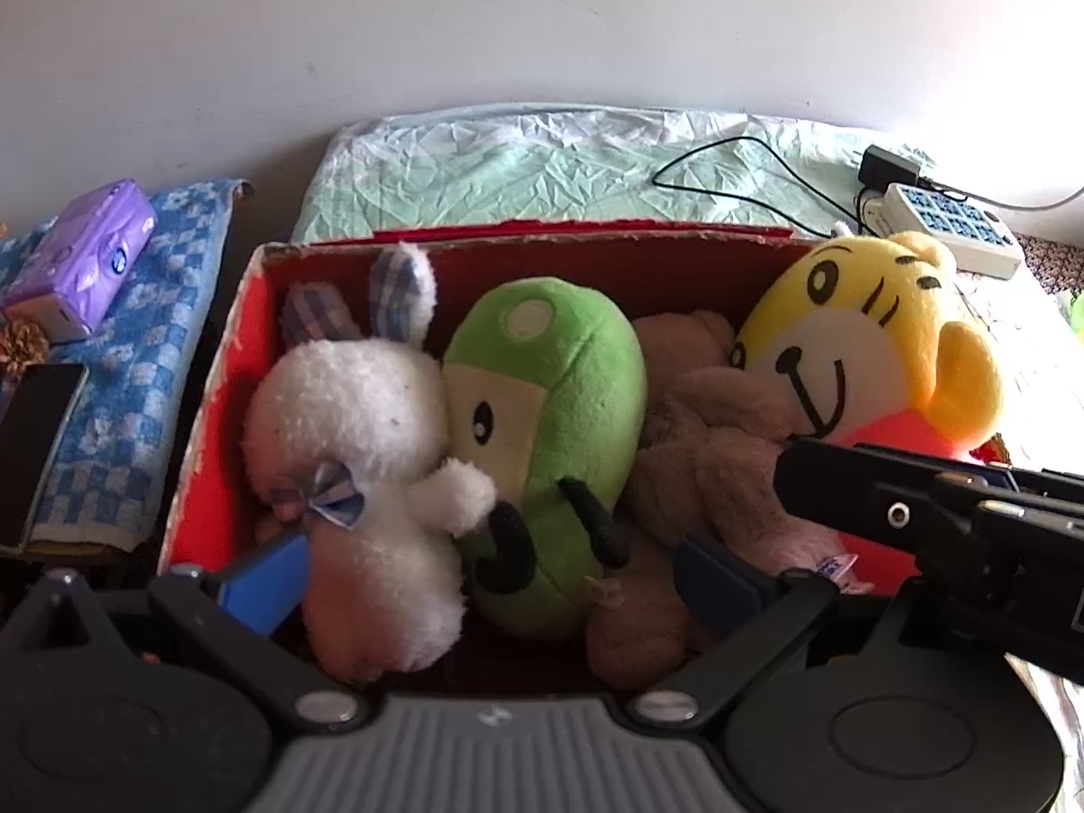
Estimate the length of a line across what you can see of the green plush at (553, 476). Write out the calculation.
Real size ≈ 12.4 cm
Edge pixels: (536, 278), (567, 636)
Size in the image = sqrt((567 - 536)^2 + (636 - 278)^2) = 359 px
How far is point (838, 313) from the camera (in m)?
0.183
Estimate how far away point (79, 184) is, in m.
0.564
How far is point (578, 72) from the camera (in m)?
0.546
